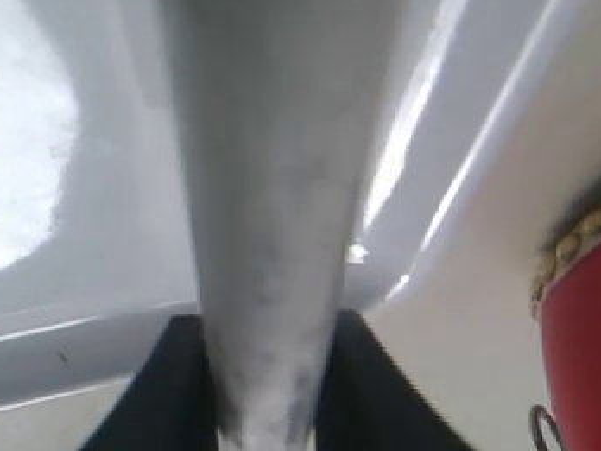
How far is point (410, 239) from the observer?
205 mm

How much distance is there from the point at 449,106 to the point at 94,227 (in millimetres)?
71

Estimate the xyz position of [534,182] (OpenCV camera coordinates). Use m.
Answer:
(0.054, -0.010, 0.200)

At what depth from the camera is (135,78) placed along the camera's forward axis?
126 millimetres

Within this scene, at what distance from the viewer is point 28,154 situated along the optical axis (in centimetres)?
13.4

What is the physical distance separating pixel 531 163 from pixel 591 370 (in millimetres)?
50

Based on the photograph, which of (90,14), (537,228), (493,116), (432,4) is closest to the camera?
(90,14)

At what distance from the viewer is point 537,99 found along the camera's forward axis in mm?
168

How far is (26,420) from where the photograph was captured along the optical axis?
0.783 feet

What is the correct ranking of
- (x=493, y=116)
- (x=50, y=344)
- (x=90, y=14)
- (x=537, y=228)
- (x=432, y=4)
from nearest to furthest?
(x=90, y=14), (x=432, y=4), (x=493, y=116), (x=50, y=344), (x=537, y=228)

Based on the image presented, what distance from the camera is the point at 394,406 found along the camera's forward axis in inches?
3.63

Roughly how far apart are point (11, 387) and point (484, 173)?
11.6cm

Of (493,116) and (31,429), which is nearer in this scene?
(493,116)

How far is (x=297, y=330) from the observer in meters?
0.10

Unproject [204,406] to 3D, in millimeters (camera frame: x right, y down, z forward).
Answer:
(-11, 21, 101)

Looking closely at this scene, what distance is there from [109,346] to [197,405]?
109 mm

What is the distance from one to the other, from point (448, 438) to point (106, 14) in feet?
0.22

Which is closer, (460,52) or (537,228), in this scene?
(460,52)

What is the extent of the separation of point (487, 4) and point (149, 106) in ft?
0.18

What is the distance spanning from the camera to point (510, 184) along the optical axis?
198 mm

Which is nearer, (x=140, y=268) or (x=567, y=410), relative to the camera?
(x=140, y=268)

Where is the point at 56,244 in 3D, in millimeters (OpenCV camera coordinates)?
(-46, 4, 161)

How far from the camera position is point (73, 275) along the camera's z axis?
17.4 centimetres
